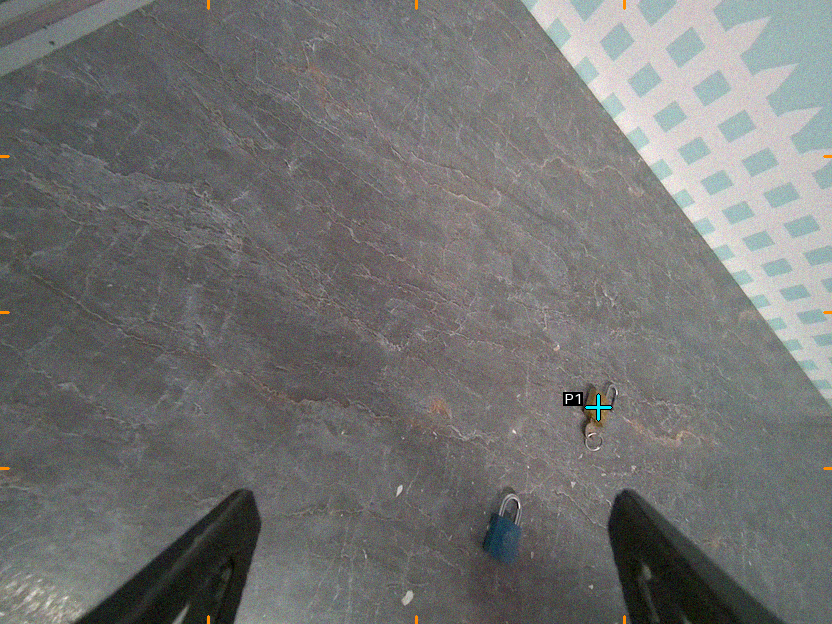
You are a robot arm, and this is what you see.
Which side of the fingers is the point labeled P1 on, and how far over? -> 16.0 cm right
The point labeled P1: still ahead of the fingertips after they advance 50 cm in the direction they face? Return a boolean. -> false
